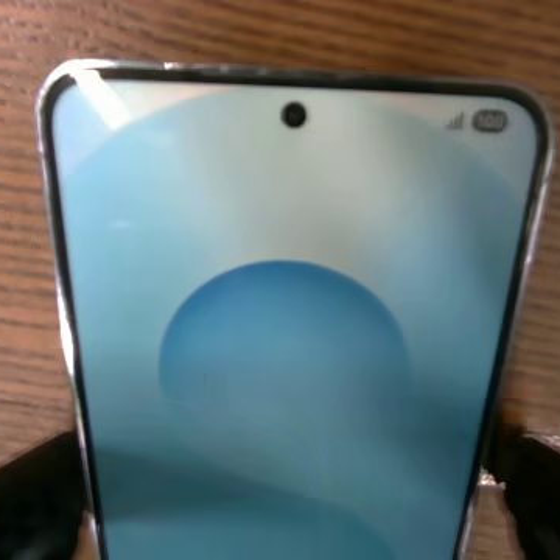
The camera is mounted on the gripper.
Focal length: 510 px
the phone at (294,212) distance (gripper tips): 0.050 meters
